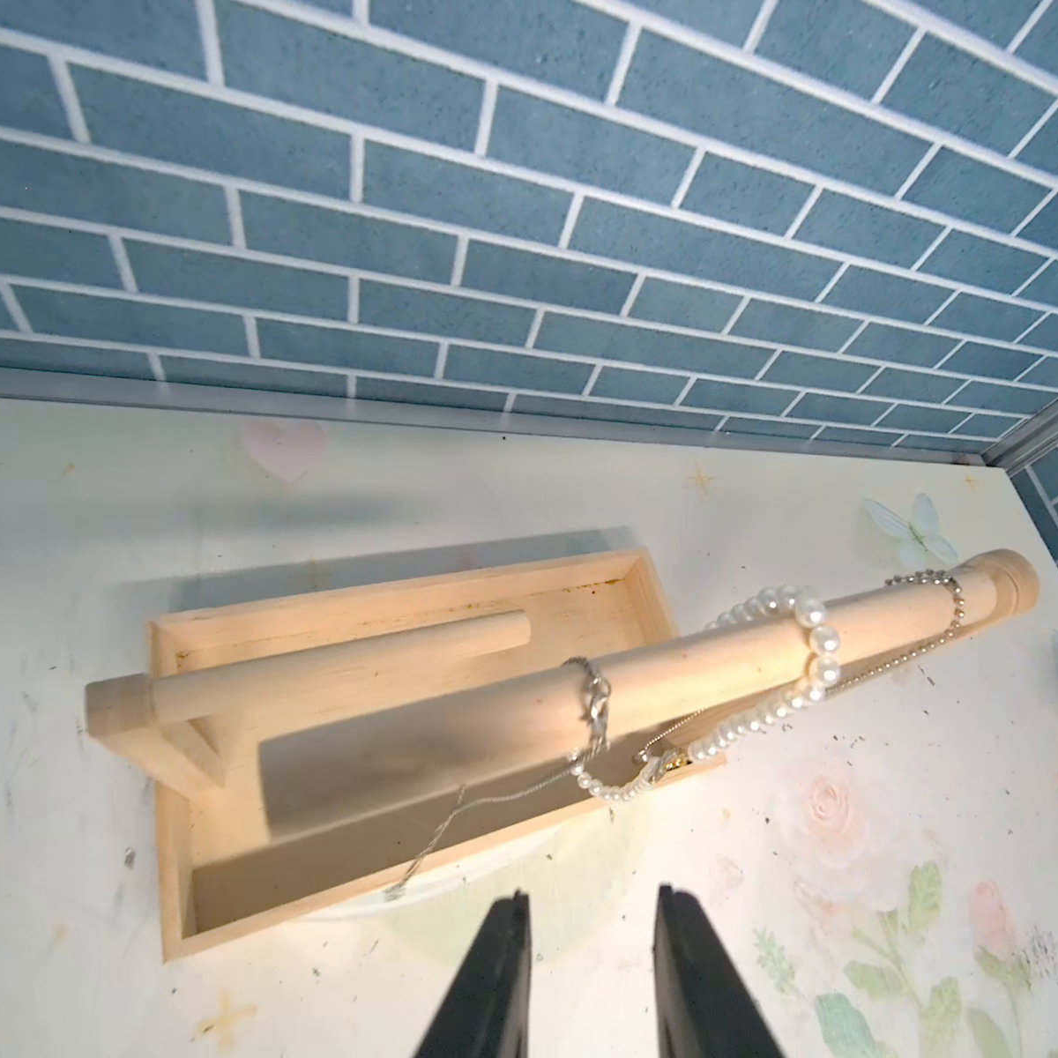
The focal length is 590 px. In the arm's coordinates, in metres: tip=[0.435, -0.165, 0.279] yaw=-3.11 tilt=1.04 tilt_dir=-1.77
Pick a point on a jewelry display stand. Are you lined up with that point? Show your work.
Jewelry display stand: at (338, 743)
Where the gripper would land if it went straight down: (404, 926)
Error right in the picture ≈ -0.043 m
Error up in the picture ≈ 0.027 m
Picture right, in the arm's axes = (cos(yaw), sin(yaw)) = (cos(-3.11), sin(-3.11)) = (-1.000, -0.032)
Picture up, in the arm's axes = (-sin(yaw), cos(yaw)) = (0.032, -1.000)
Move = error right × picture right + error up × picture up = -0.043 × (-1.000, -0.032) + 0.027 × (0.032, -1.000) = (0.044, -0.026) m
Target = tip + move = (0.435, -0.165) + (0.044, -0.026) = (0.479, -0.191) m
Distance to move = √(0.044² + (-0.026)²) = 0.051 m
Lined up (within 0.02 m)? 0.051 ≥ 0.02, so no
